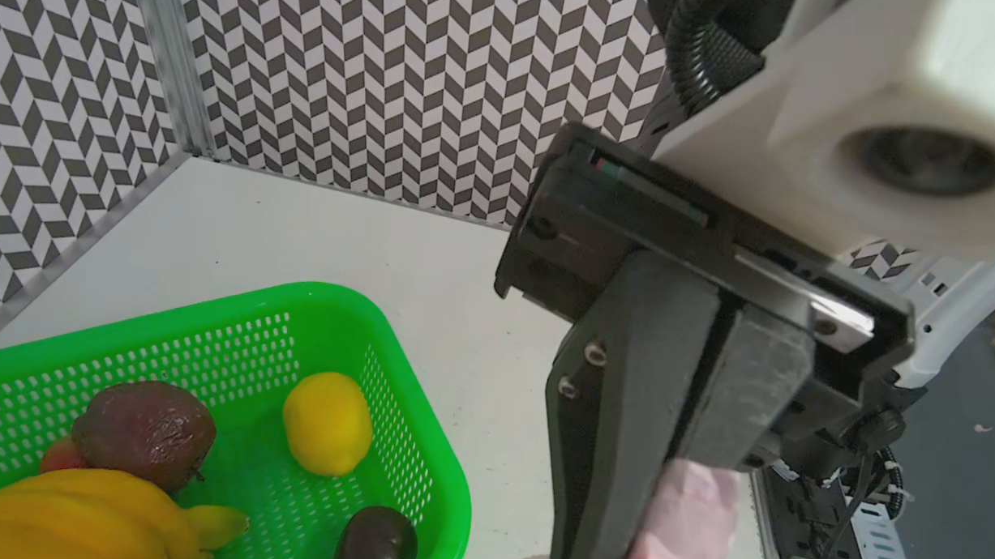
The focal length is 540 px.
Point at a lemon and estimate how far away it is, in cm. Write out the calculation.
Pixel: (326, 416)
Edge pixels: (286, 433), (370, 417)
Size in the image = √((370 − 286)² + (433 − 417)²) = 86 px
Physical size ≈ 6.4 cm
Distance = focal length × physical size ÷ size in the image = 540 × 6.4 ÷ 86 = 40.2 cm
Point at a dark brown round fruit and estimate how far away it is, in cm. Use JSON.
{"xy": [143, 429], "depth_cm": 36.8}
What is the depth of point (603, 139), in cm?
12.9
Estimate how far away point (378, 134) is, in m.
0.715
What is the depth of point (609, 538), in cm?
10.5
